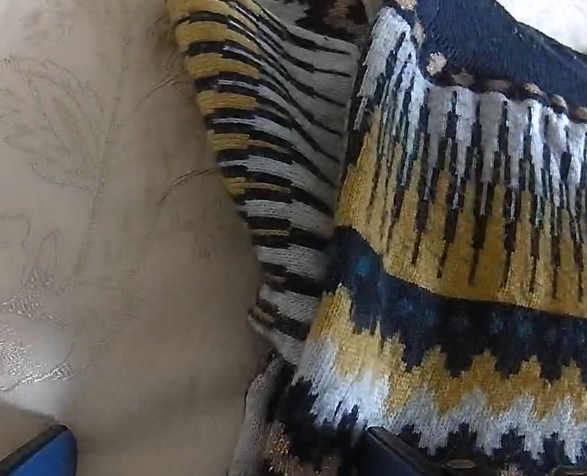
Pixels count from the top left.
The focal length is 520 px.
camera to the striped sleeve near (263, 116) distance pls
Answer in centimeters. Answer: 15.3 cm or so.
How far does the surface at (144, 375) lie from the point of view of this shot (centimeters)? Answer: It's about 12.3 cm away.
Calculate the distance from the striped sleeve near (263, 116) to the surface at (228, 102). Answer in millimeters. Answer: Roughly 12 mm.
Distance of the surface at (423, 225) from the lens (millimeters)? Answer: 156 mm, roughly.
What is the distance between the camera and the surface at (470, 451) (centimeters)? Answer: The camera is 13.4 cm from the surface at (470, 451).
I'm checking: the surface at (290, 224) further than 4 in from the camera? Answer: yes
